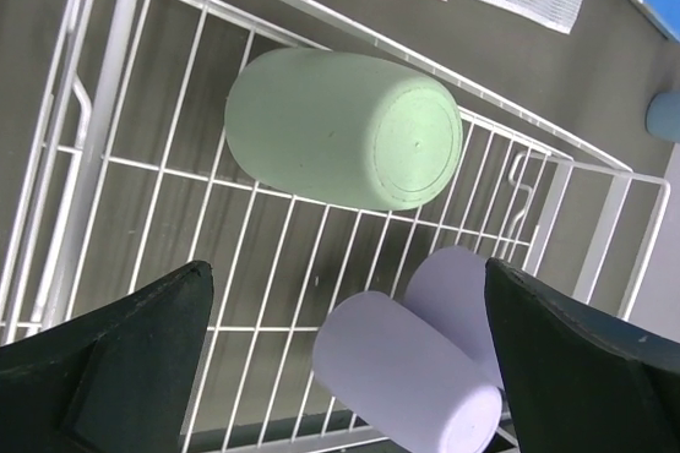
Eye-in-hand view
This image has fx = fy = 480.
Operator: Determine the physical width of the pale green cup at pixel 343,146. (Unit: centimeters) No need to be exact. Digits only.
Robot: 7
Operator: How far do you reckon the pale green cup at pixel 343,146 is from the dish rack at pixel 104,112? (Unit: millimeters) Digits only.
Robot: 81
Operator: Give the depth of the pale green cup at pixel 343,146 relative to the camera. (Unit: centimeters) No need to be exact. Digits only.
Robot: 18
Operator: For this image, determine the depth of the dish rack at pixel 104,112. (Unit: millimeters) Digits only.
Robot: 131
